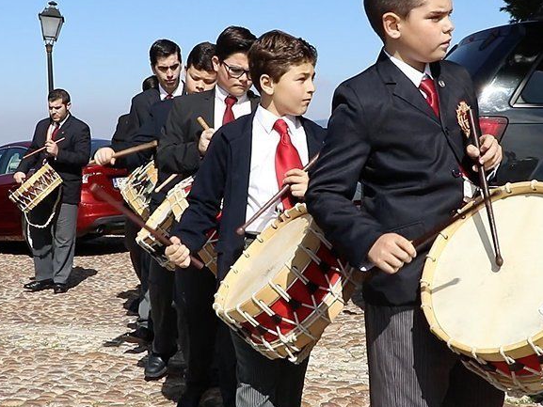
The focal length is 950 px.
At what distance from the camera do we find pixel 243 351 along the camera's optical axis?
349 centimetres

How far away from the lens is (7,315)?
28.4 feet

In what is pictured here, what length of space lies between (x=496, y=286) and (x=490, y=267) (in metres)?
0.07

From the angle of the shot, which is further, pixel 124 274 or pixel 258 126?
pixel 124 274

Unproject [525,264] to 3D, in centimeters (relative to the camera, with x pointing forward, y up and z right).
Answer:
(255, -16, 68)

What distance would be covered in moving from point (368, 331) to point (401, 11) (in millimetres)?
942

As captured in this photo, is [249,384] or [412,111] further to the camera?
[249,384]

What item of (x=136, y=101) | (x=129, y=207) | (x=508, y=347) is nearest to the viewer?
(x=508, y=347)

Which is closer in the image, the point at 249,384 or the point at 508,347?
the point at 508,347

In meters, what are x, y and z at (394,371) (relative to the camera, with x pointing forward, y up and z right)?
(2.73, -0.48, 0.35)

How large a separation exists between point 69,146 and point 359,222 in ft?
23.9

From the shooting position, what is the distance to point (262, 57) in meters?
3.72

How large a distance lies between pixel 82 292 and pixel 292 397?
20.7 ft

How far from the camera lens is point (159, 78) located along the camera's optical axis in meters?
6.68

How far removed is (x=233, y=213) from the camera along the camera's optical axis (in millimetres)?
3738

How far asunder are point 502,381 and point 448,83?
2.96ft

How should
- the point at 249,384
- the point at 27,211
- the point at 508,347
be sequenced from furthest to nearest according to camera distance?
the point at 27,211
the point at 249,384
the point at 508,347

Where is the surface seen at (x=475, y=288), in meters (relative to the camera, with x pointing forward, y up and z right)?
(2.59, -0.23, 0.55)

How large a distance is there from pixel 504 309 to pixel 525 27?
3982 millimetres

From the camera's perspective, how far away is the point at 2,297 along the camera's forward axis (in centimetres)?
962

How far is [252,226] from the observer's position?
12.3 ft

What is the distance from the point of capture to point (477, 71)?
596cm

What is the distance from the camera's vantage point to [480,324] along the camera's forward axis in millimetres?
2503
